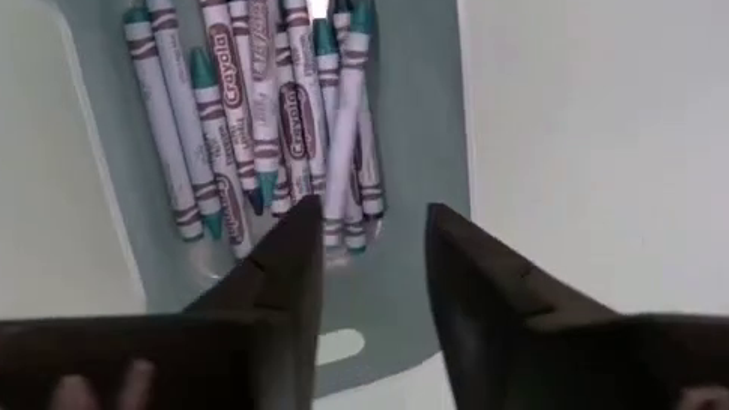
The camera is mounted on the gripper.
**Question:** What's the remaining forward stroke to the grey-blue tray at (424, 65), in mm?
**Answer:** roughly 54 millimeters

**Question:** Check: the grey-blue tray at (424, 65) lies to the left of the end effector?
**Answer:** no

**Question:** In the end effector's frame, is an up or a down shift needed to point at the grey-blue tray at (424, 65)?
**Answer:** up

